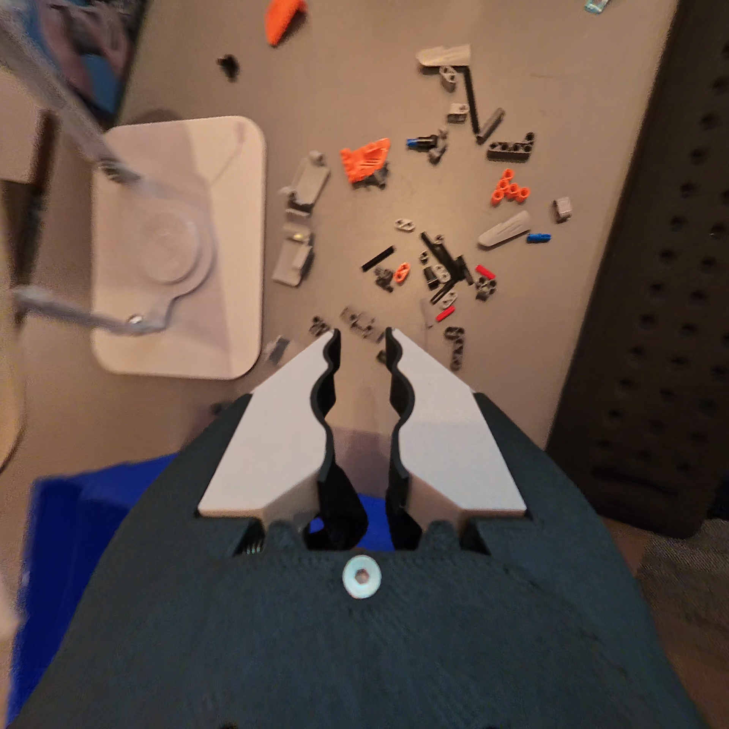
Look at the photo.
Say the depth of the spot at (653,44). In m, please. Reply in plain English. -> The spot at (653,44) sits about 0.214 m away.
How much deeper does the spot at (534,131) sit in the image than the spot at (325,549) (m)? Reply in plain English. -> That's about 0.040 m.
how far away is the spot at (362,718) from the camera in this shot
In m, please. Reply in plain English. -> 0.037 m from the camera.
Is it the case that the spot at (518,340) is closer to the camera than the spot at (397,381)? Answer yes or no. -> no
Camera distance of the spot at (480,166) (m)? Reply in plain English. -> It's roughly 0.235 m from the lens.
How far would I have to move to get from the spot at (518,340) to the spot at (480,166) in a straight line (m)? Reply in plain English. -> Approximately 0.137 m.
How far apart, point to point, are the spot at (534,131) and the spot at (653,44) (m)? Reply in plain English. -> Just about 0.092 m.
